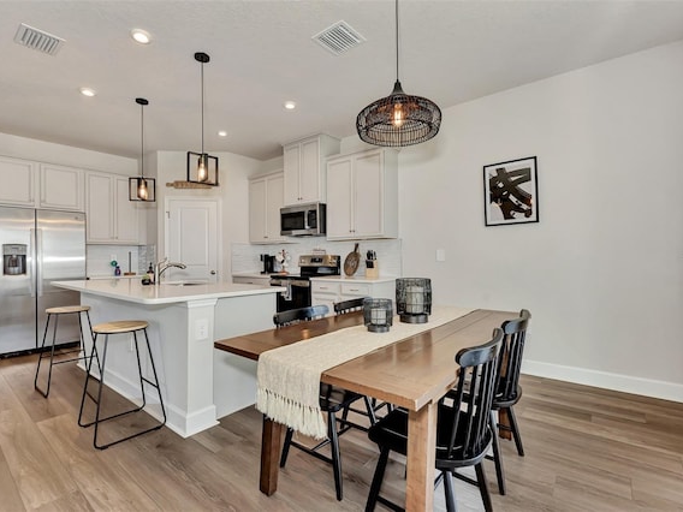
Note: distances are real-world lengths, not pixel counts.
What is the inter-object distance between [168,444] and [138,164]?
16.1ft

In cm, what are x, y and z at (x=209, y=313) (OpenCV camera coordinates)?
(-90, 39, 243)

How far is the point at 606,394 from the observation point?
287 centimetres

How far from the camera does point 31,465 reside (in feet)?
6.44

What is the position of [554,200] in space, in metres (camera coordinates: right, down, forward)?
(1.91, -0.50, 3.22)

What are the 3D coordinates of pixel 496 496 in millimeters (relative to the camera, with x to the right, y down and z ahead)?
(736, 1149, 1711)

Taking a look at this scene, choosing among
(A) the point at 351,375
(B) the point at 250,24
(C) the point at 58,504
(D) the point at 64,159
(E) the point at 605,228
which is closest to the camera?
(A) the point at 351,375

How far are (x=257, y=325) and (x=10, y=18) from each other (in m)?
2.64

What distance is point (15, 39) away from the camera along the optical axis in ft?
8.34

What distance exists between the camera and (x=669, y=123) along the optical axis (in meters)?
2.75

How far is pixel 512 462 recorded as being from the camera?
199cm

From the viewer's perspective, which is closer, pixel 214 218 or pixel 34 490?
pixel 34 490

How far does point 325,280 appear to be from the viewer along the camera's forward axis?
4237 millimetres

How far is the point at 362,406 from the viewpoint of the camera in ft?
9.13

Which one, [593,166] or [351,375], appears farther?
[593,166]

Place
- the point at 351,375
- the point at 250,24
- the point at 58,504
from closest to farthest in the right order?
the point at 351,375
the point at 58,504
the point at 250,24

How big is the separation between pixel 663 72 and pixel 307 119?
318 cm

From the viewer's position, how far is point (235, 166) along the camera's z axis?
5578 mm

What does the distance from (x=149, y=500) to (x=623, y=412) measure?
120 inches

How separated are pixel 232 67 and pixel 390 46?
130cm

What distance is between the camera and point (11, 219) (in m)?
4.11

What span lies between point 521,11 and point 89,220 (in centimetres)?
555

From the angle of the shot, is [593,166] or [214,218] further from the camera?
[214,218]
